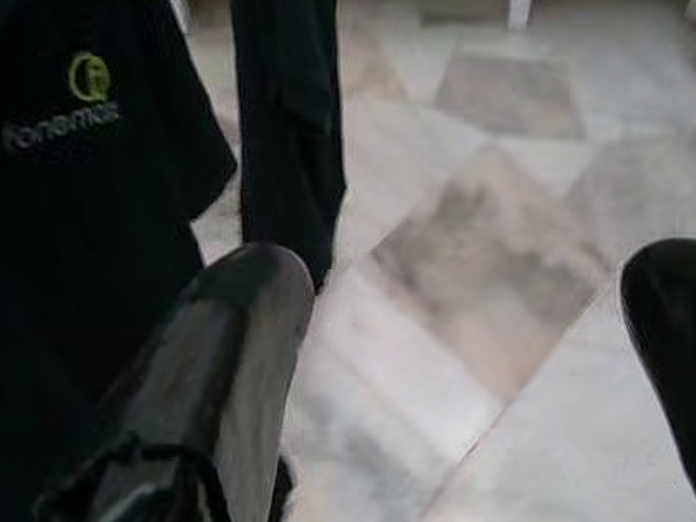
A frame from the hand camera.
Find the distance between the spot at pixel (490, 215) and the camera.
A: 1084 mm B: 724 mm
A

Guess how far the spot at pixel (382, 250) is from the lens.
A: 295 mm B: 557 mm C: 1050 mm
C

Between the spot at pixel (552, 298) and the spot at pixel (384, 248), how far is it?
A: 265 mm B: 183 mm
A

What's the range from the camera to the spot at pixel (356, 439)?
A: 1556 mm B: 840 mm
B

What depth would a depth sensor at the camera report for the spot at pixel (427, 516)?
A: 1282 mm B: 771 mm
B

